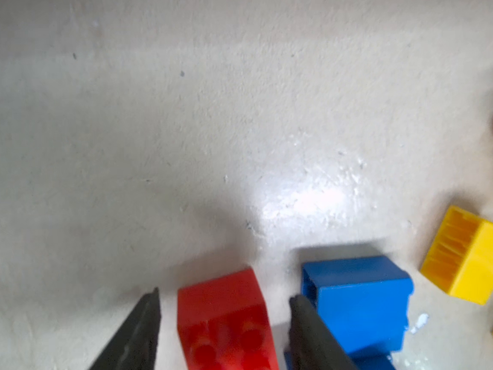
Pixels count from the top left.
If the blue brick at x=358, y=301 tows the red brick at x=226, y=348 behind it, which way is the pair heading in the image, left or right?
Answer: Right.
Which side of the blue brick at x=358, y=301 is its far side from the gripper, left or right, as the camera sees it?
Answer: Right.
